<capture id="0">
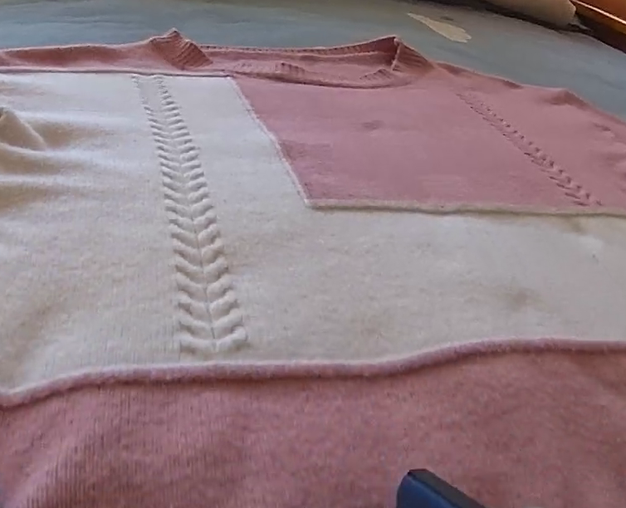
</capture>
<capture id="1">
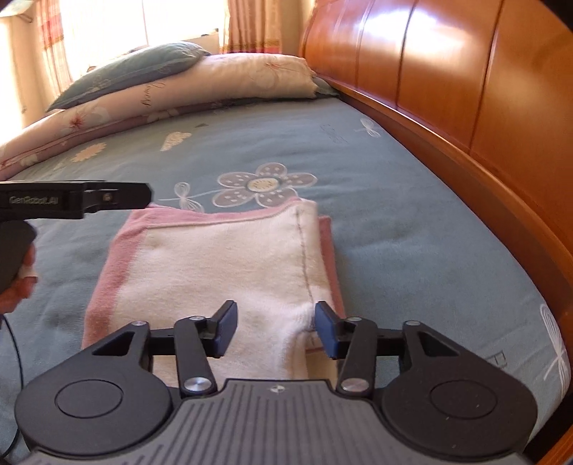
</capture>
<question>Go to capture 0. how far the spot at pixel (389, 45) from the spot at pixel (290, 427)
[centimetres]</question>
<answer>Approximately 43.8 cm.</answer>
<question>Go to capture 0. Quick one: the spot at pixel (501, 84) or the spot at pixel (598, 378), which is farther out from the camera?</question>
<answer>My answer is the spot at pixel (501, 84).</answer>
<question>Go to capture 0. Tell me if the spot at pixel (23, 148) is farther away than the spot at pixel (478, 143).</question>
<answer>no</answer>
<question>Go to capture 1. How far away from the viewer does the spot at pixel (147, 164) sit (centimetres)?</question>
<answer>It's about 52.4 cm away.</answer>
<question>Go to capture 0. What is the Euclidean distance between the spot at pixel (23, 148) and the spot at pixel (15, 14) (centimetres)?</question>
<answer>That's roughly 40.1 cm.</answer>
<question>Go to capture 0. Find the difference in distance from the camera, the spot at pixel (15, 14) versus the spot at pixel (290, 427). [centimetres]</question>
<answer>Around 39.6 cm, I think.</answer>
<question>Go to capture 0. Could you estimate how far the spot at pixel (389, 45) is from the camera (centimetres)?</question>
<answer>Roughly 52.9 cm.</answer>
